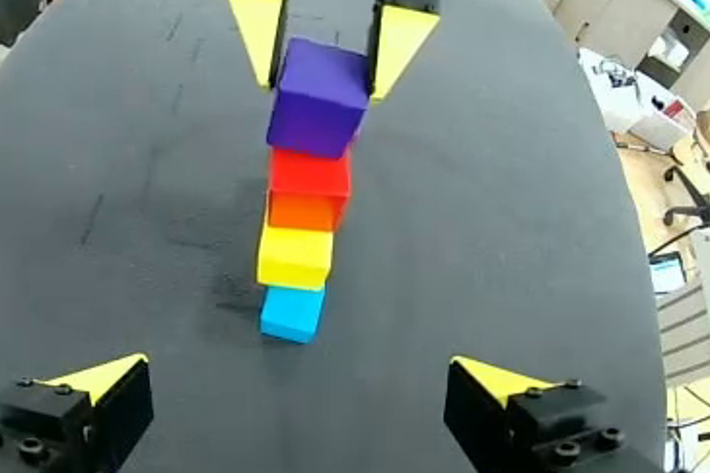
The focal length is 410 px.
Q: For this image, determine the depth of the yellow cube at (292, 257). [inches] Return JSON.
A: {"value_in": 6.7}
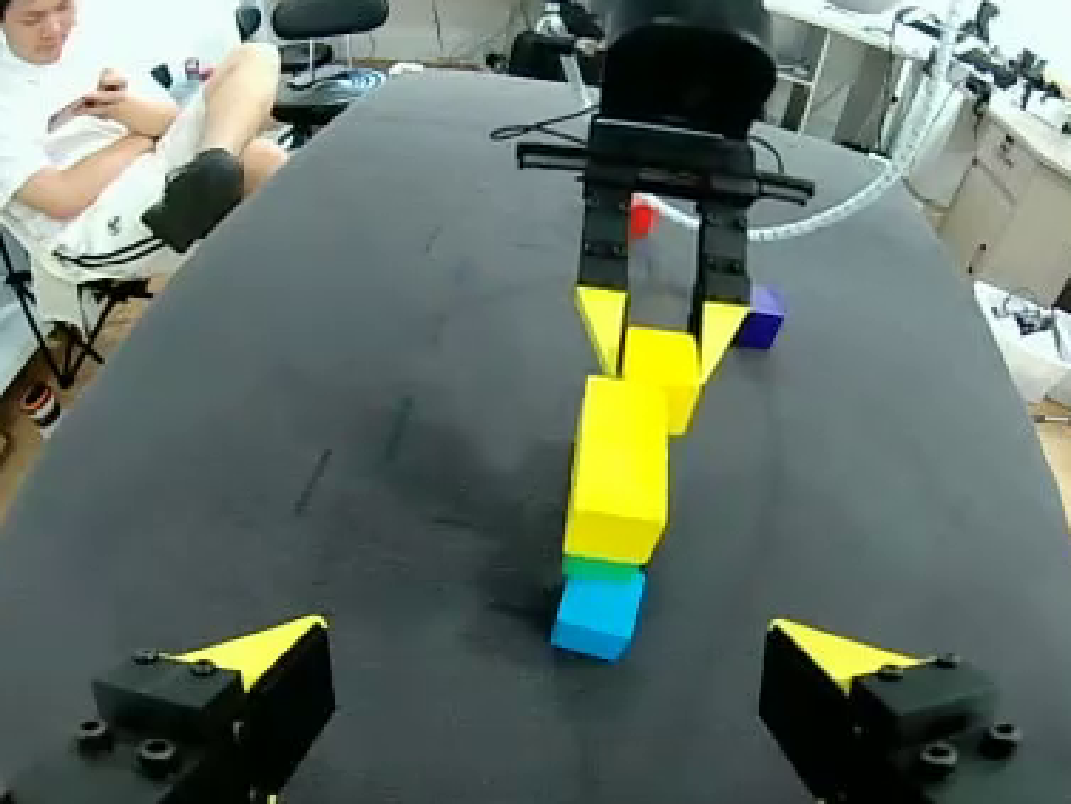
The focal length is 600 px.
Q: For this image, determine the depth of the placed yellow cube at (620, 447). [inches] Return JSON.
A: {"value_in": 8.2}
